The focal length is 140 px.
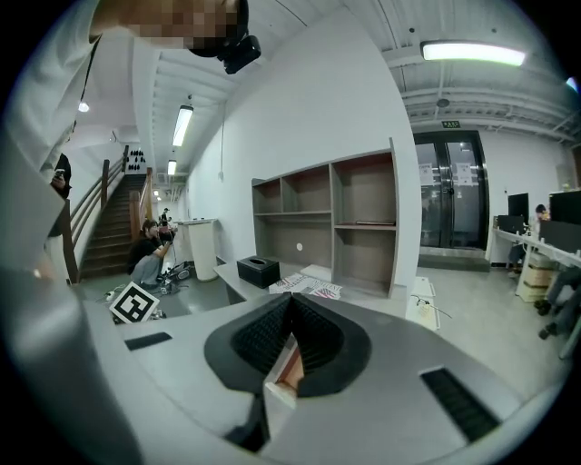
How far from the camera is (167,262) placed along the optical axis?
2108 mm

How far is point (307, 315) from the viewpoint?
8.6 centimetres

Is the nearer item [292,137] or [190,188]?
[292,137]

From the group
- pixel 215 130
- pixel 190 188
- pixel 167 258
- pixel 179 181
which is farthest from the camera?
pixel 179 181

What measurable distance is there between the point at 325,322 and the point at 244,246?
1492 mm

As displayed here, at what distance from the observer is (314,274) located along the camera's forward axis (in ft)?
2.304

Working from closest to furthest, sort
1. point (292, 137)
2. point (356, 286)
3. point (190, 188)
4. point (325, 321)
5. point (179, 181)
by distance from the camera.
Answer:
point (325, 321)
point (356, 286)
point (292, 137)
point (190, 188)
point (179, 181)

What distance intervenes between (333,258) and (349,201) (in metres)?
0.290

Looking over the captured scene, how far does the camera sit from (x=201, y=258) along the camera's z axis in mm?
1495

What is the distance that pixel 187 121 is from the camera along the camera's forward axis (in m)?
1.464

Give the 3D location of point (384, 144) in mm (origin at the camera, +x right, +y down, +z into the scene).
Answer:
(404, -369, 487)

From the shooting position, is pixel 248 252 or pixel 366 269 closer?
pixel 366 269

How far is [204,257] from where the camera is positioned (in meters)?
1.521

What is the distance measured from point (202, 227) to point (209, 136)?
1.914m

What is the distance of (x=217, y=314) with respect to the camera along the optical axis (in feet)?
0.225

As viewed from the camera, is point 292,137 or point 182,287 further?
point 182,287

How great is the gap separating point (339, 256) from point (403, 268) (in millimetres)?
301

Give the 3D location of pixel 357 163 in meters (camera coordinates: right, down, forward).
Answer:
(0.282, -0.283, 0.542)

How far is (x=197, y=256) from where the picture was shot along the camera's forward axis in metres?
1.475

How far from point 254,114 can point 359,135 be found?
1107 millimetres

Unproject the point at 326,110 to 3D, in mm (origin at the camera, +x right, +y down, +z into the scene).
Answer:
(192, -680, 638)

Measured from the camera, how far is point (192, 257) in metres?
1.653

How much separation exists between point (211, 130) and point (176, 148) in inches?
65.01
